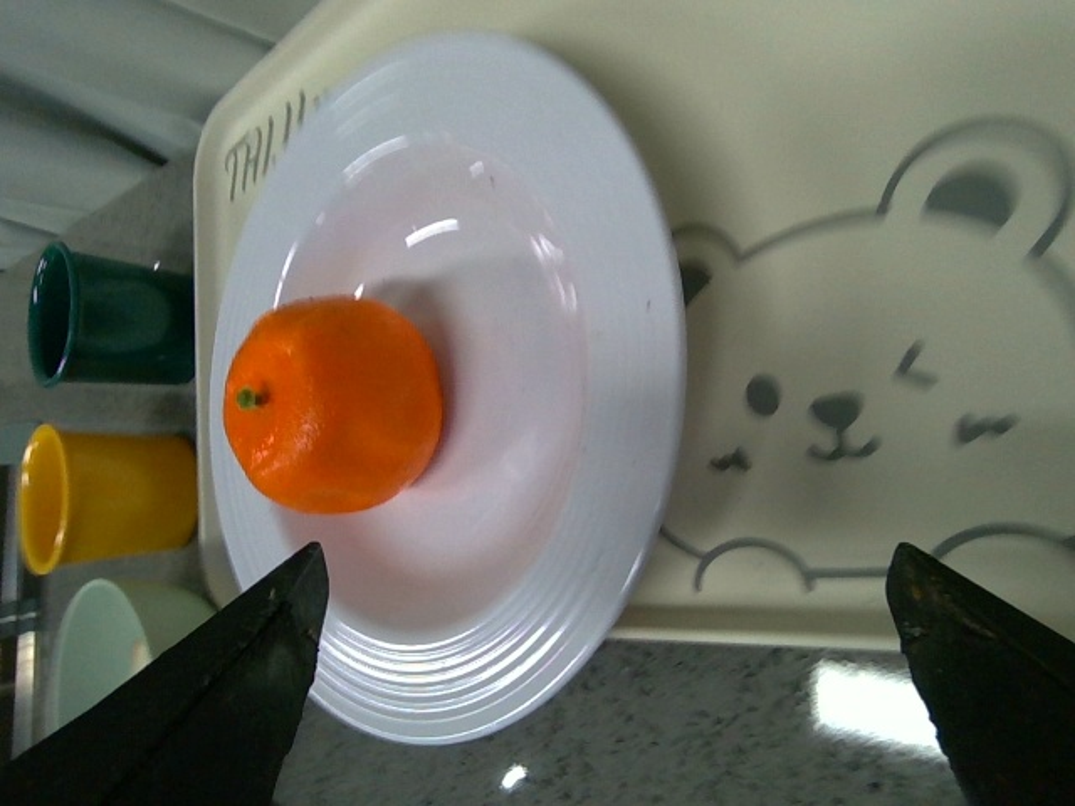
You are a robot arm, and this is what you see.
The orange at [333, 403] is approximately 7.0 cm in width.
Between the orange at [333, 403] and the white plate at [464, 188], the distance is 8.8 cm.
